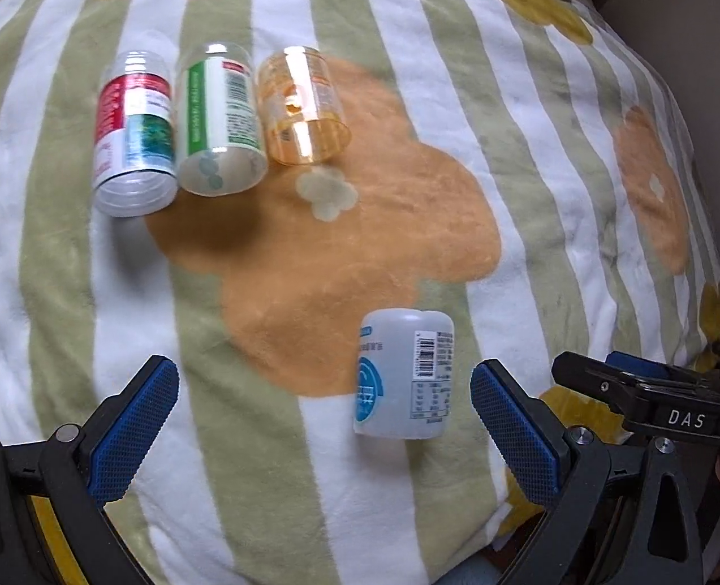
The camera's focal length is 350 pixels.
What's the 3D distance the spot at pixel column 353, row 482 to the striped blanket at pixel column 383, row 57?
[a] 0.380 metres
[b] 0.590 metres
a
Please tell me the depth of the white cup at pixel column 405, row 374 as seen from the camera.
[a] 0.290 metres
[b] 0.189 metres
[c] 0.123 metres
[d] 0.080 metres
b
Is the green-labelled cup at pixel column 220, row 122 located more distant from the camera compared to the striped blanket at pixel column 383, row 57?
[a] No
[b] Yes
a
Depth of the spot at pixel column 583, row 130 from the viewer?
[a] 0.374 metres
[b] 0.255 metres
[c] 0.118 metres
[d] 0.173 metres
a
